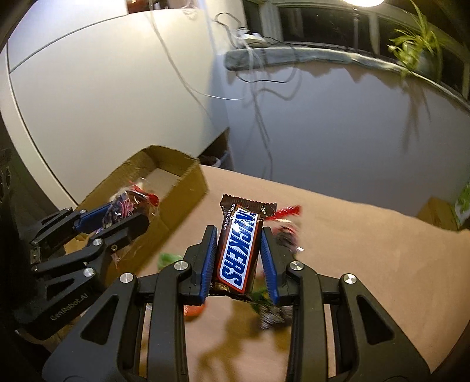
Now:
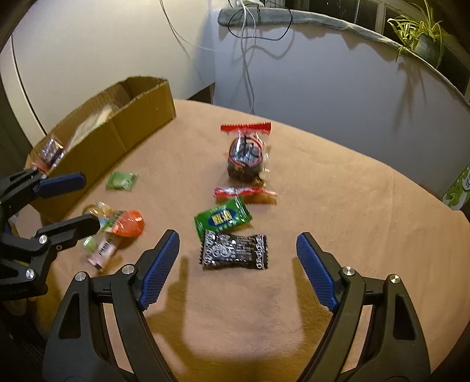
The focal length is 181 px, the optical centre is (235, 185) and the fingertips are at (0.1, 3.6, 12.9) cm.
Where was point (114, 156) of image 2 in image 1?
[159, 237]
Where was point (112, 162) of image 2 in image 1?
[159, 240]
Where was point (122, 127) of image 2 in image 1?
[165, 213]
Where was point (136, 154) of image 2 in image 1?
[180, 234]
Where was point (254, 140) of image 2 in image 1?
[289, 229]
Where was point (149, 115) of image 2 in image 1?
[185, 196]
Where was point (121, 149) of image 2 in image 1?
[165, 230]
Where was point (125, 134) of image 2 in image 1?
[168, 218]
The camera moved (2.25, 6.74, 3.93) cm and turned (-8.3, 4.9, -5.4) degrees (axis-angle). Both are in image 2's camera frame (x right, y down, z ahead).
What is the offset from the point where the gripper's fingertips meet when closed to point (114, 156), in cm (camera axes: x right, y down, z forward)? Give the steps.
In image 1: (159, 237)
Lens distortion: too large to triangulate
Depth ~ 19.3 cm
Right of the camera ~ -15.8 cm
Down from the camera ~ -3.7 cm
From the fingertips = (right, down, depth) - fingertips = (-15.8, -3.7, 19.3) - (0.1, 3.6, 12.9) = (-15.9, -7.3, 6.4) cm
If I closed now, would that point be between the fingertips? no
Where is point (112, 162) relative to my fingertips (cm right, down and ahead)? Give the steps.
In image 1: (159, 240)
Lens distortion: too large to triangulate
Depth ~ 19.5 cm
Right of the camera ~ -16.1 cm
Down from the camera ~ -3.0 cm
From the fingertips = (right, down, depth) - fingertips = (-16.1, -3.0, 19.5) - (0.1, 3.6, 12.9) = (-16.2, -6.6, 6.6) cm
If I closed now, would that point be between the fingertips? no
